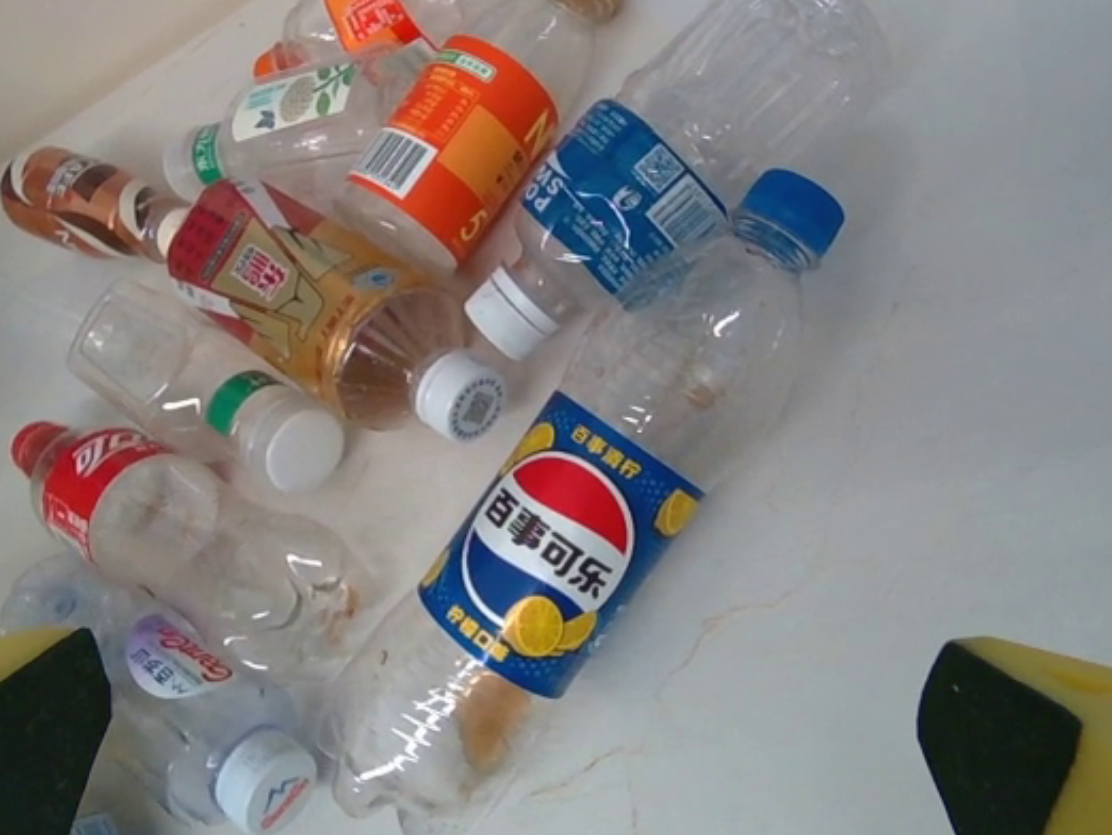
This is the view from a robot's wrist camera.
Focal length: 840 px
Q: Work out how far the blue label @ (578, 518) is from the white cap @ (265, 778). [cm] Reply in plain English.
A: A string stretched from the blue label @ (578, 518) to the white cap @ (265, 778) would measure 15.2 centimeters.
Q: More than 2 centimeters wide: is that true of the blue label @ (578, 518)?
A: Yep.
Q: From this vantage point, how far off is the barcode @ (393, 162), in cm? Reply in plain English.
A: In camera coordinates, the barcode @ (393, 162) has a depth of 32.3 centimeters.
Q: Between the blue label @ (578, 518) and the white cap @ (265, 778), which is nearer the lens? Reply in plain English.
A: Of the white cap @ (265, 778) and the blue label @ (578, 518), the camera is closer to the blue label.
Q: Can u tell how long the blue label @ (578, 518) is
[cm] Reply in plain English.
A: The object referred to as the blue label @ (578, 518) is roughly 7.5 centimeters long.
